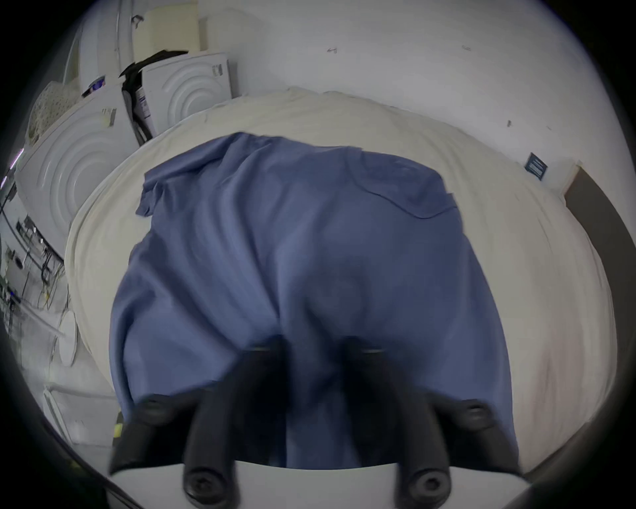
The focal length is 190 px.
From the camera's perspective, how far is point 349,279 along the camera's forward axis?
0.513 ft

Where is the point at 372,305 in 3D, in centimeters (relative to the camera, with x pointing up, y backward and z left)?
(-4.1, -14.7, -4.5)

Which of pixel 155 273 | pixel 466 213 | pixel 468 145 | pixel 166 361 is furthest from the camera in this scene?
pixel 468 145

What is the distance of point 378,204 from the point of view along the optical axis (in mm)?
198

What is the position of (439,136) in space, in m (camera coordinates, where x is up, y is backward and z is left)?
(0.330, -0.383, -0.336)

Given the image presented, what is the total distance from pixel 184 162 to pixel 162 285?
8.45 inches

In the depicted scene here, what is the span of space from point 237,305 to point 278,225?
84 millimetres

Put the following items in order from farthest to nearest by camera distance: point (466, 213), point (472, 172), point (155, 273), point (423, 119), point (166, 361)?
point (423, 119)
point (472, 172)
point (466, 213)
point (155, 273)
point (166, 361)

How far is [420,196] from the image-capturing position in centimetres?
21.0

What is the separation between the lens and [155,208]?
0.648 feet

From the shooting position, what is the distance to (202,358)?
11.6 centimetres

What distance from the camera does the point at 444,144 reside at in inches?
13.16

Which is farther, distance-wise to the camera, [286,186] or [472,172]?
[472,172]

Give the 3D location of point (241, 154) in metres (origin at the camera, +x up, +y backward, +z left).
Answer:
(0.155, -0.249, 0.118)

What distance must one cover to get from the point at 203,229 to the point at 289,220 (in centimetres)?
9.7

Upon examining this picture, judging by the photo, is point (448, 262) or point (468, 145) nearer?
point (448, 262)

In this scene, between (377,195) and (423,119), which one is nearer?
(377,195)

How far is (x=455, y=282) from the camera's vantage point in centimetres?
15.1

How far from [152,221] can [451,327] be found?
0.359 meters

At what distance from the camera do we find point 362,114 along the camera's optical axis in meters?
0.412

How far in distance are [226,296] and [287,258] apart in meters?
0.063

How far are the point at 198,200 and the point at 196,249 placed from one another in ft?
0.257

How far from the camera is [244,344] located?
12.9 centimetres
